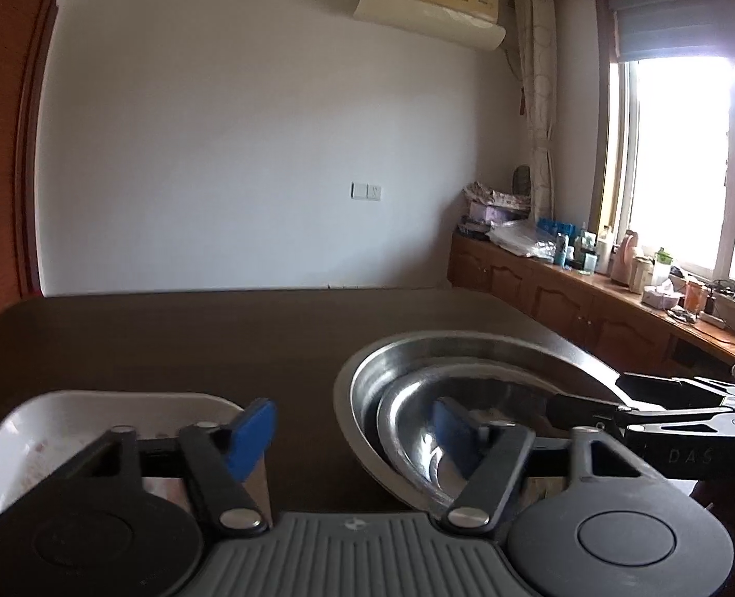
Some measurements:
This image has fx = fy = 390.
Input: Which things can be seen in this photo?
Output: A dark table with metal bowls and a white dish, a gripper, a wooden cabinet with bottles and other clutter, a curtain and a window.
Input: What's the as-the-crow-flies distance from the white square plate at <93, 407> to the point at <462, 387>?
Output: Around 0.20 meters
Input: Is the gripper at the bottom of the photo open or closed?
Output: It is open
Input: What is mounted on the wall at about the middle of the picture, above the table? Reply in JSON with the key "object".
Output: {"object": "wall switch or socket panel"}
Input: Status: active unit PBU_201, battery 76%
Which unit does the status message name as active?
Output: PBU_201
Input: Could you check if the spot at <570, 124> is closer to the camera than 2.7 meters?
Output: Yes
